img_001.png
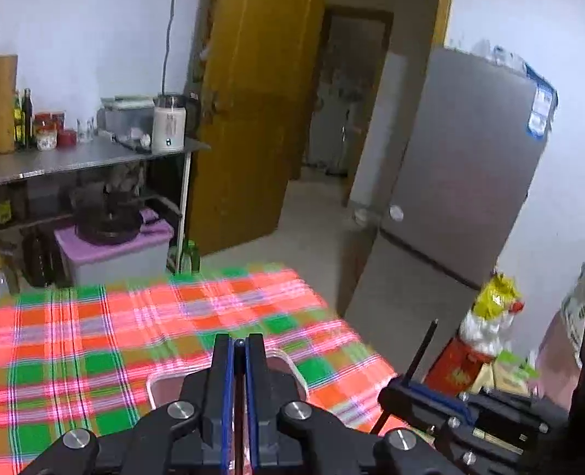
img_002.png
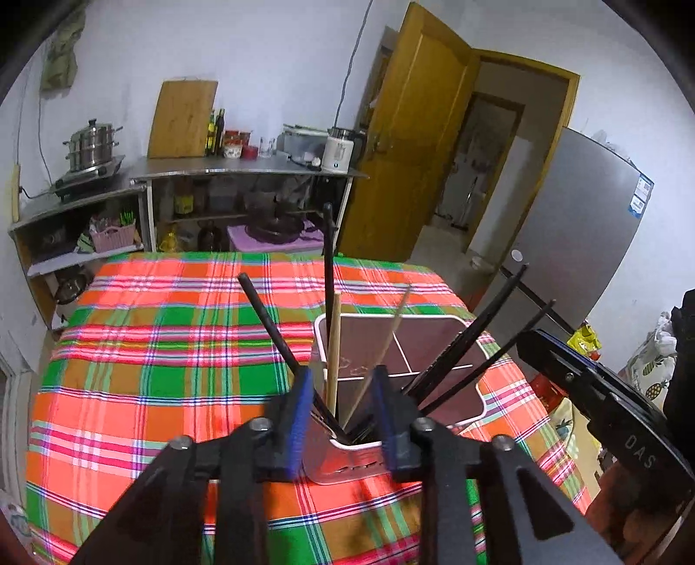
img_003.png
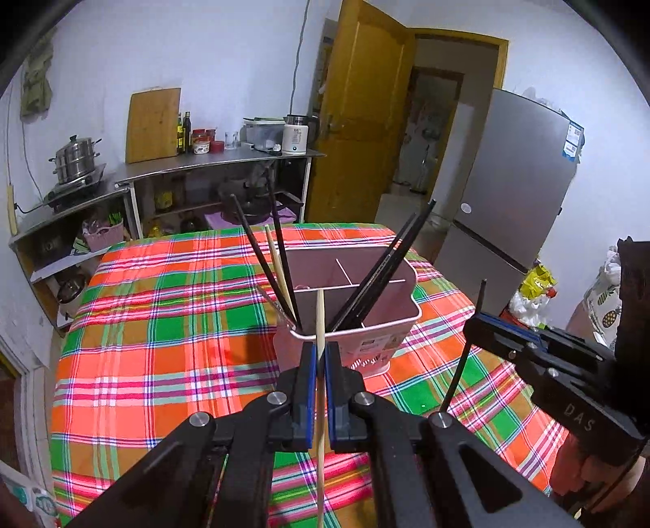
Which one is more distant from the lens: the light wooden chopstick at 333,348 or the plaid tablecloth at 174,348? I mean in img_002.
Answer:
plaid tablecloth
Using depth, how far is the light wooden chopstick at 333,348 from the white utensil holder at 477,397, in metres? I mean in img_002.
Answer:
0.16
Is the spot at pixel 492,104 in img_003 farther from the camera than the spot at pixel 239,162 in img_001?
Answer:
Nope.
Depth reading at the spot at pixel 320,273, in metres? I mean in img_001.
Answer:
2.15
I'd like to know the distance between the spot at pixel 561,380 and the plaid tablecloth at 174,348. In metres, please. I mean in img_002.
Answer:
0.37
